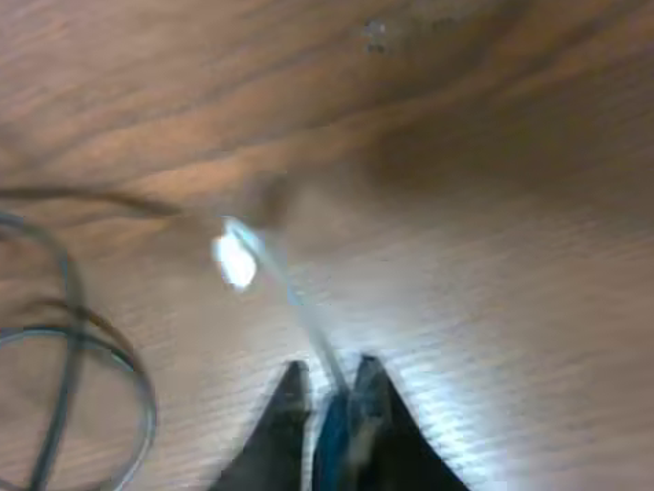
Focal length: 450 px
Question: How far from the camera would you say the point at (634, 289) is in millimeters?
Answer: I'd estimate 173 mm.

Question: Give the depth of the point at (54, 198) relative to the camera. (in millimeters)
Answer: Roughly 215 mm from the viewpoint.

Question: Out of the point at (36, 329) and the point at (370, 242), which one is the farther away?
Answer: Farther: the point at (36, 329)

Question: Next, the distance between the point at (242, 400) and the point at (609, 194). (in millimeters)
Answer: 177 mm

